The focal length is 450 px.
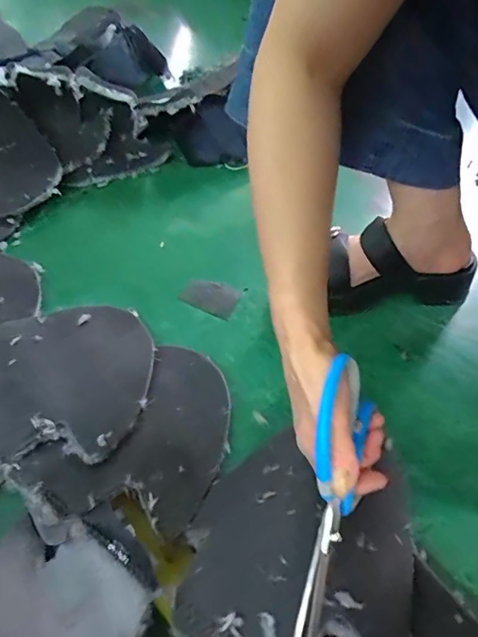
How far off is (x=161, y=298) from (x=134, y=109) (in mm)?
325

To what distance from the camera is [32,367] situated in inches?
18.80

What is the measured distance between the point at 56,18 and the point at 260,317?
92.0 centimetres

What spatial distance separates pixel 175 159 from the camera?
28.83 inches

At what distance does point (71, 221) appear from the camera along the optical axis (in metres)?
0.65

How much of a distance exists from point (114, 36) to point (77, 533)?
0.78 m

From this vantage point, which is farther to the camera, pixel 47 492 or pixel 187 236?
pixel 187 236

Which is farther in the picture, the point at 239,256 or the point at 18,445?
the point at 239,256

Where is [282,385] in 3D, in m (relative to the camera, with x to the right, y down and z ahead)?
(0.047, 0.074, 0.489)

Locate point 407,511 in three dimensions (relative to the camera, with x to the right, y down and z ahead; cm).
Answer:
(15.3, 17.5, 40.1)

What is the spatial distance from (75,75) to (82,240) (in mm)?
278

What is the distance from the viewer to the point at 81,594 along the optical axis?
0.34 m

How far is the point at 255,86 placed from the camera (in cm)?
34.1

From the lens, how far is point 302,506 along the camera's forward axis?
1.090 feet

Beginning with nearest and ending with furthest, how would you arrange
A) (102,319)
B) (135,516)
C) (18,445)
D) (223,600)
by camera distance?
(223,600), (135,516), (18,445), (102,319)

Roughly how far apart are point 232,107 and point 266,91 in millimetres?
137

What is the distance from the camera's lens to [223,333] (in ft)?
1.73

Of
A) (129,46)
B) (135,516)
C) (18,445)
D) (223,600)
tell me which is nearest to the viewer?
(223,600)

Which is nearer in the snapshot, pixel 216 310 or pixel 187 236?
pixel 216 310

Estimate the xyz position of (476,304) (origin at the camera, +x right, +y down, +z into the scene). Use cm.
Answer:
(29.6, -1.8, 55.9)

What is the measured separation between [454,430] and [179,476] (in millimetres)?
282

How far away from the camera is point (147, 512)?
362mm

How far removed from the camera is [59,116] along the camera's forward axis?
0.70m
